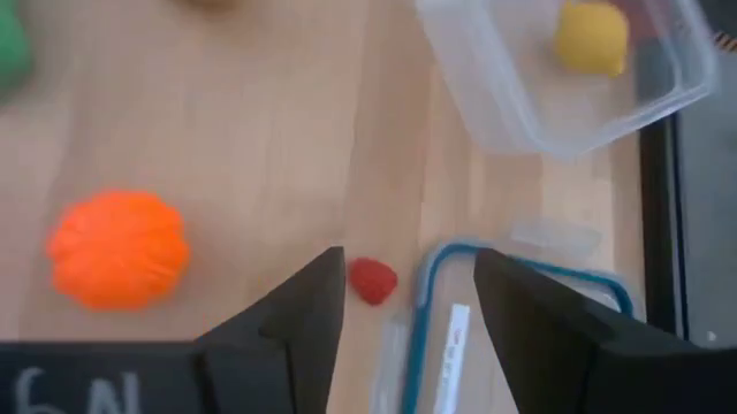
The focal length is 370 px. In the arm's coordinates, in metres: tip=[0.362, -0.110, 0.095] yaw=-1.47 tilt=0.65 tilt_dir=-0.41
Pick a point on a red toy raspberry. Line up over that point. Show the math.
Red toy raspberry: pixel (372, 276)
Going straight down, the gripper lands at: (319, 271)
Offset right in the image ~ 0.027 m
Offset up in the image ~ -0.003 m
Image right, in the arm's axes = (cos(yaw), sin(yaw)) = (cos(-1.47), sin(-1.47)) = (0.101, -0.995)
Image up, in the arm's axes = (-sin(yaw), cos(yaw)) = (0.995, 0.101)
Move = offset right * image right + offset up * image up = 0.027 * (0.101, -0.995) + (-0.003) * (0.995, 0.101) = (0.000, -0.027) m
New position = tip + move = (0.362, -0.110) + (0.000, -0.027) = (0.362, -0.137) m
Length of the move = sqrt(0.000**2 + (-0.027)**2) = 0.027 m
Lined up already (within 0.02 m)? 0.027 >= 0.02, so no
